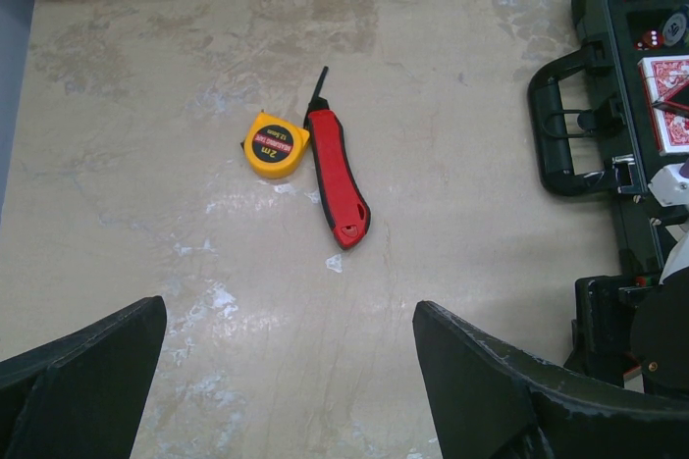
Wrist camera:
1. gripper aperture needed for the yellow tape measure at column 277, row 141?
[a] 0.03 m [b] 0.10 m [c] 0.06 m [d] 0.18 m
c
